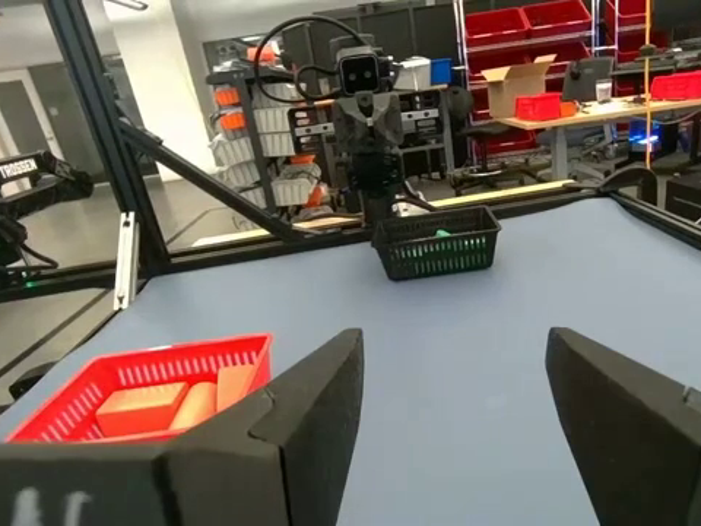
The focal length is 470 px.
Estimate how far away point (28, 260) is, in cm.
73.1
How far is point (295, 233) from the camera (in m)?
0.714
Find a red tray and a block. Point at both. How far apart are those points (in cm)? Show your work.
Red tray: at (62, 422), depth ≈ 32.2 cm
Block: at (136, 411), depth ≈ 33.7 cm
Gap in the image plane ≈ 4.3 cm
Depth gap = 33.7 − 32.2 = 1.5 cm
Straight-line distance = √(gap in the image plane² + depth gap²) = √(4.3² + 1.5²) = 4.6 cm
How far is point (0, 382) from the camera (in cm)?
212.4
